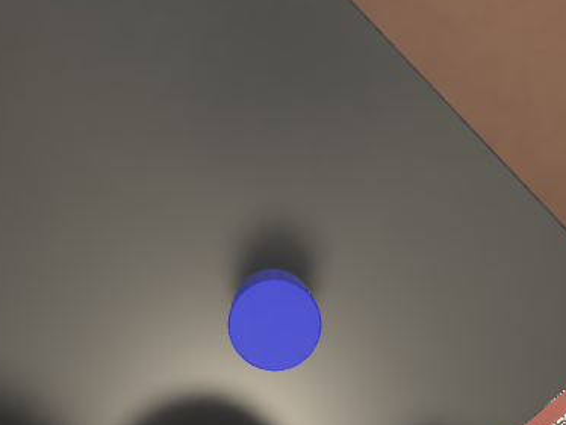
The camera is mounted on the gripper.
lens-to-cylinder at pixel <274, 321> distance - 0.267 m
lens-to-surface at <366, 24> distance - 0.316 m
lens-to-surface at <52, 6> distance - 0.309 m
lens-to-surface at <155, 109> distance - 0.311 m
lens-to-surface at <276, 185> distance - 0.313 m
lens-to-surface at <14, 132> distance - 0.308 m
